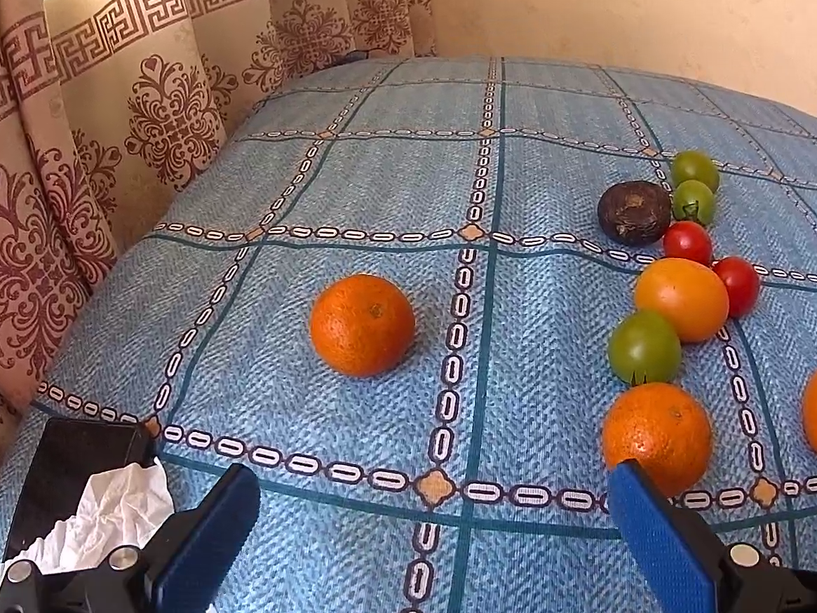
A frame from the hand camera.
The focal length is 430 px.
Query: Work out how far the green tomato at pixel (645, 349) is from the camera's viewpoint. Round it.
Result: 15 centimeters
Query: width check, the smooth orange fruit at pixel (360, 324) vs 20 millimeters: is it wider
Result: yes
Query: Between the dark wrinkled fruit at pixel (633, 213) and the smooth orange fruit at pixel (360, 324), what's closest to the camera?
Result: the smooth orange fruit
